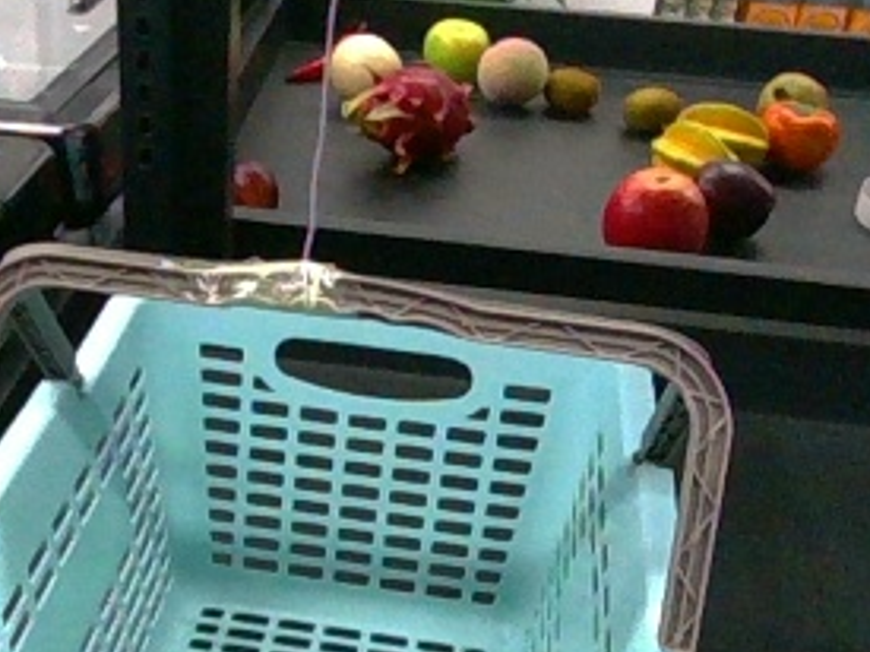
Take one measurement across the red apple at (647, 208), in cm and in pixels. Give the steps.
Physical size ≈ 9.1 cm
Endpoints: (610, 205), (708, 213)
Apparent size = √((708 - 610)² + (213 - 205)²) = 98 px
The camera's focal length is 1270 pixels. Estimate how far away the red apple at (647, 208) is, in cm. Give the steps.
Distance from the camera = focal length · physical size / apparent size = 1270 · 9.1 / 98 = 117.9 cm
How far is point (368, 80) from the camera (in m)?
1.446
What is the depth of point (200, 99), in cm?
97.7
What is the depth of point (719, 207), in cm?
123.0
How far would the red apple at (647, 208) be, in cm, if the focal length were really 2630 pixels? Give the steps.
Distance from the camera = focal length · physical size / apparent size = 2630 · 9.1 / 98 = 244.2 cm
